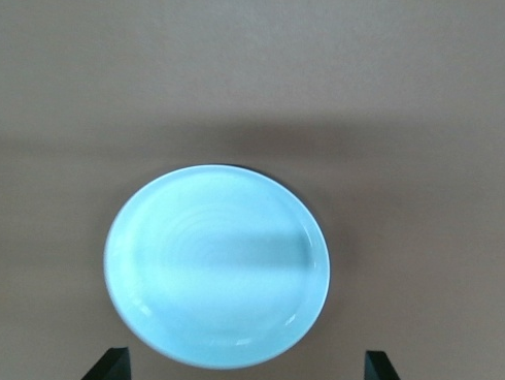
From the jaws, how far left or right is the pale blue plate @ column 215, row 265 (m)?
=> left by 0.041m
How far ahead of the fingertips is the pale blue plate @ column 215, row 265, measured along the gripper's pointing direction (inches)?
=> 7.2in
